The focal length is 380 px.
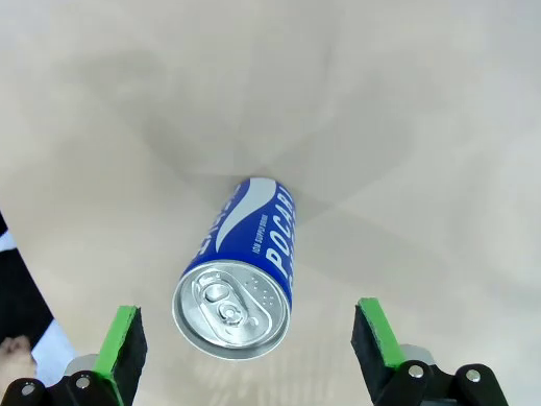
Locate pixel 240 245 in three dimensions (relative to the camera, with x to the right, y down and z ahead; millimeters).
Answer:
(-13, 19, 165)

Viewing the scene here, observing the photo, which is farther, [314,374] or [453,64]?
[314,374]

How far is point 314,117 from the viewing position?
25.4cm

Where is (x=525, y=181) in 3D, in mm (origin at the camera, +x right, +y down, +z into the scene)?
(204, -18, 254)

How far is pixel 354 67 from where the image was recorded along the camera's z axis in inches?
9.49

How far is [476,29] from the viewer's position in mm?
223

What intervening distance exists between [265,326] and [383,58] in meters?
0.19

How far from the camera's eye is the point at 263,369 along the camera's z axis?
32.9cm

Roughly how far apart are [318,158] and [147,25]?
155 mm

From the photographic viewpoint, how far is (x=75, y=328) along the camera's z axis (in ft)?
1.09

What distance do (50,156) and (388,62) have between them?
0.27m

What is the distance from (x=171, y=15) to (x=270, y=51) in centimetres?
7.5

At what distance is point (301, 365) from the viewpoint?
1.065ft

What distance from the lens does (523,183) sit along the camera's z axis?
25.5 centimetres

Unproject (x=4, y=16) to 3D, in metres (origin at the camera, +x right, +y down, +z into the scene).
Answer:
(-0.226, -0.163, 0.240)

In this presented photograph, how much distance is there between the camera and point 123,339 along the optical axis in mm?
109

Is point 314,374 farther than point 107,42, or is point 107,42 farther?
point 314,374

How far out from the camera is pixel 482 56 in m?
0.23

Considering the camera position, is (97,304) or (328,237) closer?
(328,237)

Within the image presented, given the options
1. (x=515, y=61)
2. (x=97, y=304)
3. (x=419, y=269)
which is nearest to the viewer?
(x=515, y=61)

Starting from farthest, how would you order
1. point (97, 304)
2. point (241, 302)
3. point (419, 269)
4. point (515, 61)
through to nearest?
point (97, 304), point (419, 269), point (515, 61), point (241, 302)

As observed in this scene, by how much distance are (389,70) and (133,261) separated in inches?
9.77

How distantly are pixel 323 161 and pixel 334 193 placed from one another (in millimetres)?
25
